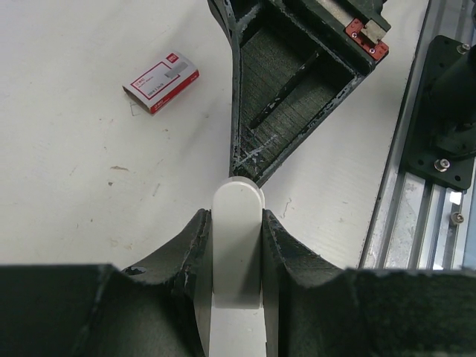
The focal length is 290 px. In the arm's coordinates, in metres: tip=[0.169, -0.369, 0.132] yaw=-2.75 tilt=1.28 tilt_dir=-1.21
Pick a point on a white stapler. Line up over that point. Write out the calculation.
White stapler: at (238, 259)
Spot straight below the gripper: (238, 216)
Offset right in the image ≈ -0.001 m
Offset up in the image ≈ -0.024 m
Image right, in the arm's axes = (cos(yaw), sin(yaw)) = (cos(-2.75), sin(-2.75)) = (-0.924, -0.382)
Image up, in the arm's axes = (-sin(yaw), cos(yaw)) = (0.382, -0.924)
Move = offset right · image right + offset up · image up = -0.001 · (-0.924, -0.382) + (-0.024) · (0.382, -0.924) = (-0.008, 0.023) m
Goal = tip + move = (0.169, -0.369) + (-0.008, 0.023) = (0.161, -0.346) m
Distance to move = √((-0.008)² + 0.023²) = 0.024 m
Already lined up (within 0.02 m)? 0.024 ≥ 0.02, so no
